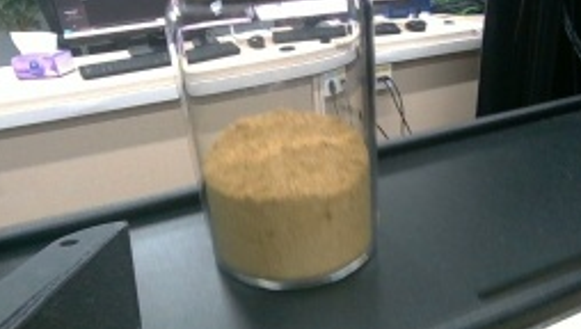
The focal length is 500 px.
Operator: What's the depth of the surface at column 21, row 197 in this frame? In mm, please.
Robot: 1366 mm.
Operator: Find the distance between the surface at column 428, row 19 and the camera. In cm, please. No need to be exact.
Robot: 186 cm.
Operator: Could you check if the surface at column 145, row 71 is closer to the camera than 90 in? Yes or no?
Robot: Yes.
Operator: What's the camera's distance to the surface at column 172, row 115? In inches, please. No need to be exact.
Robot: 56 in.
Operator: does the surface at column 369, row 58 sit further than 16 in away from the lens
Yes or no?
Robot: No.
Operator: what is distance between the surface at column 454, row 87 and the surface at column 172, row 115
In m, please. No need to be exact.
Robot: 0.98 m.
